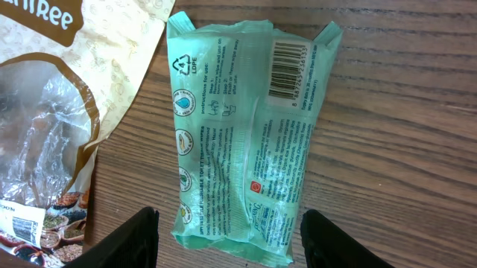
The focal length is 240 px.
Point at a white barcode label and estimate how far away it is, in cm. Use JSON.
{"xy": [291, 50], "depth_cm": 10.2}
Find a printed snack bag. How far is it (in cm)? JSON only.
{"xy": [78, 44], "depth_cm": 13.6}
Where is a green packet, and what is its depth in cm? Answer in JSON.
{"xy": [250, 70], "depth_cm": 10.5}
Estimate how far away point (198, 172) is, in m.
0.115
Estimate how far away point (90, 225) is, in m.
0.193
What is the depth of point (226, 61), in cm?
10.3
